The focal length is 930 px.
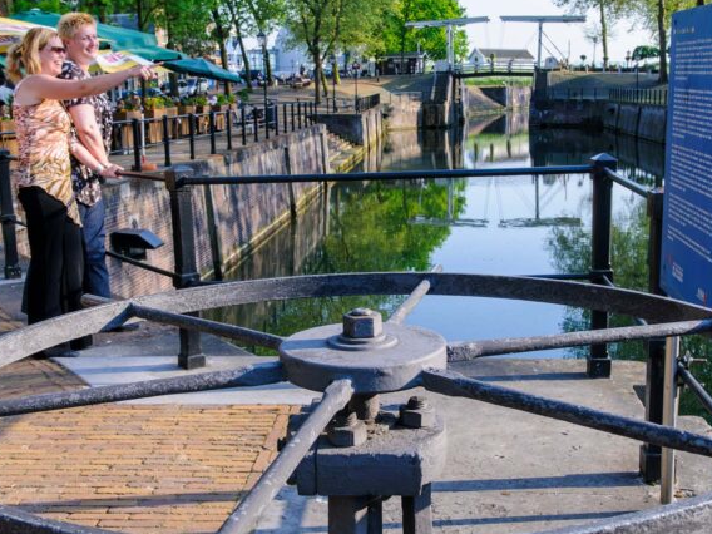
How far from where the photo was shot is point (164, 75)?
183 ft

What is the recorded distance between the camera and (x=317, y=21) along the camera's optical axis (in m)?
44.6

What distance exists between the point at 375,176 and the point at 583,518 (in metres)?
1.93

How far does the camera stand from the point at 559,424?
3900 millimetres

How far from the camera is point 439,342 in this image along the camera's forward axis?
1.60m

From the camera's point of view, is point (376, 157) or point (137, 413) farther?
point (376, 157)

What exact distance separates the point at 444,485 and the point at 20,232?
23.0ft

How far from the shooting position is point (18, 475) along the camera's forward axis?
3455 millimetres

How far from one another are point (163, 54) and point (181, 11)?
14.4 m

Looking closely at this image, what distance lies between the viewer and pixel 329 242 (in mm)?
20665

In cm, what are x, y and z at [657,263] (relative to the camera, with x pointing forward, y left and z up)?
(350, -113, 1)

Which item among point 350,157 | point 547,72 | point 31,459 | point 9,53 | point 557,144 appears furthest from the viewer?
point 547,72

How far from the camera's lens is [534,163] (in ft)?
121

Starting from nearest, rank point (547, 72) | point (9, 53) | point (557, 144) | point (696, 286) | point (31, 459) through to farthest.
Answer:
point (696, 286) < point (31, 459) < point (9, 53) < point (557, 144) < point (547, 72)

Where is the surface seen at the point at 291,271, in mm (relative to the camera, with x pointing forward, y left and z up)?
(17915, 1237, -84)

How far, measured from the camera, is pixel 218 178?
476cm

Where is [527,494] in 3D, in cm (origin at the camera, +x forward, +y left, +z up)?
(326, -60, -80)

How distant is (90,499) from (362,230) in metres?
18.9

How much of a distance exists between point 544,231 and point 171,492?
731 inches

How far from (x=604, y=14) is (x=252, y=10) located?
98.1ft

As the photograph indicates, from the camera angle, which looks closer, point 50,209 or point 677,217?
point 677,217

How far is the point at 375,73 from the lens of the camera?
68.8 m
